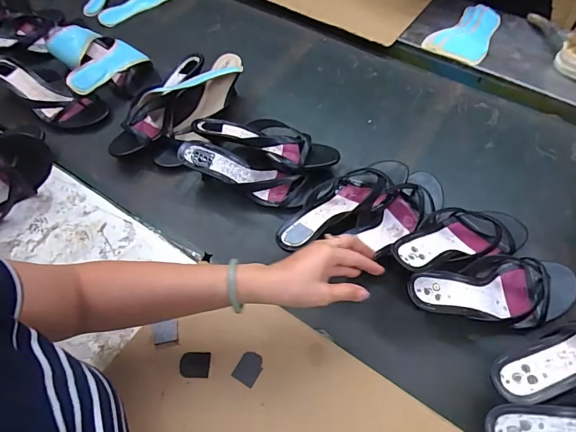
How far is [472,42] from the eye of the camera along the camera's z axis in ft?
2.569

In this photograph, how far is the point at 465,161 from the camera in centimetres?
65.8

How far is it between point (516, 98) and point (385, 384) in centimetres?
62.1

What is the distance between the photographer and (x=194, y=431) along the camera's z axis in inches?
17.50

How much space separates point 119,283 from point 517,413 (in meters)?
0.454

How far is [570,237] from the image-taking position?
23.27 inches

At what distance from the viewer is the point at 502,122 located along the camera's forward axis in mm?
713

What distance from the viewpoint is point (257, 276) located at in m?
0.403

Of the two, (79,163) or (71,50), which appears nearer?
(79,163)

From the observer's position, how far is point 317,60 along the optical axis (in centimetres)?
81.1

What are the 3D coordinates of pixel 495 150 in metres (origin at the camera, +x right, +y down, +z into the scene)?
(0.374, -0.118, 0.679)

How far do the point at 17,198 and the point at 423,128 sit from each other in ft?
2.312

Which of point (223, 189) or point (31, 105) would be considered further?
point (31, 105)

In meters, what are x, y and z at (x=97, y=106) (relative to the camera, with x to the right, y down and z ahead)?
(-0.384, -0.221, 0.761)

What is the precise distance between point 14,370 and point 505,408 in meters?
0.467

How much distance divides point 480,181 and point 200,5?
775mm

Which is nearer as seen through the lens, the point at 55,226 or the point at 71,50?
the point at 55,226

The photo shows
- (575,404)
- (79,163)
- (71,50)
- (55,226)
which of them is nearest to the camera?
(575,404)

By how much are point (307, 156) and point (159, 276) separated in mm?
323

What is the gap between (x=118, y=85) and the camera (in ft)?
2.570

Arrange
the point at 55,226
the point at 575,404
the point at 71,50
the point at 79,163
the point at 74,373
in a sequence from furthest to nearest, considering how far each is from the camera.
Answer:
1. the point at 71,50
2. the point at 79,163
3. the point at 55,226
4. the point at 575,404
5. the point at 74,373

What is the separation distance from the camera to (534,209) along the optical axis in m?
0.619

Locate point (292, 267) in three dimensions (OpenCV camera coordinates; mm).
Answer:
(5, 55, 403)
